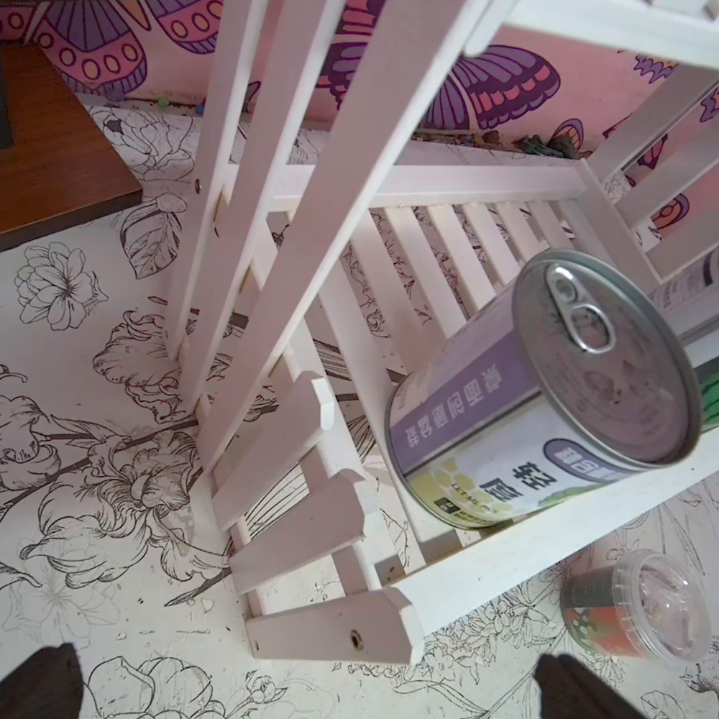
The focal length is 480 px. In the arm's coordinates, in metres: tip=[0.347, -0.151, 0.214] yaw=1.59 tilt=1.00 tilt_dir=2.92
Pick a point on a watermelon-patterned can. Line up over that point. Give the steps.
Watermelon-patterned can: pixel (553, 401)
Spot straight below the gripper: (180, 678)
Error right in the image ≈ 0.070 m
Error up in the image ≈ 0.065 m
Image right, in the arm's axes = (cos(yaw), sin(yaw)) = (cos(1.59), sin(1.59)) = (-0.019, 1.000)
Image up, in the arm's axes = (-sin(yaw), cos(yaw)) = (-1.000, -0.019)
Move = error right × image right + error up × image up = 0.070 × (-0.019, 1.000) + 0.065 × (-1.000, -0.019) = (-0.066, 0.069) m
Target = tip + move = (0.347, -0.151) + (-0.066, 0.069) = (0.281, -0.082) m
Length of the move = √((-0.066)² + 0.069²) = 0.095 m
Already lined up (within 0.02 m)? 0.095 ≥ 0.02, so no
